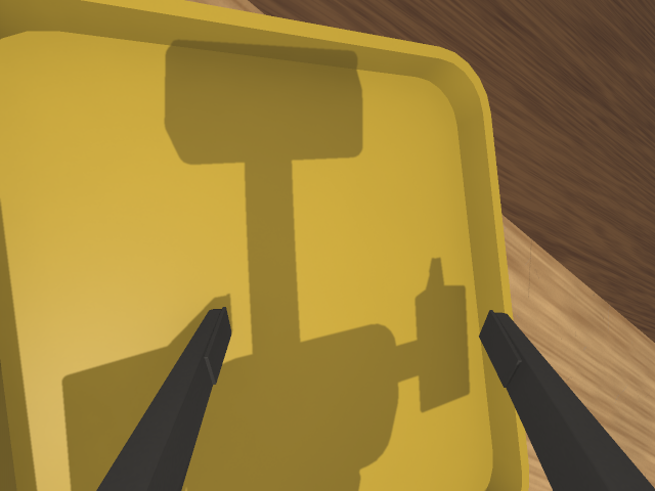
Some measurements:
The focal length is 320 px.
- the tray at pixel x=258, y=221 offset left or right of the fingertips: Left 32 millimetres
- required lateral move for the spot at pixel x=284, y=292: Left
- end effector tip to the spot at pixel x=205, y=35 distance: 96 millimetres
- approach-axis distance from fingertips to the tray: 24 millimetres
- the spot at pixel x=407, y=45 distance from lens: 117 millimetres
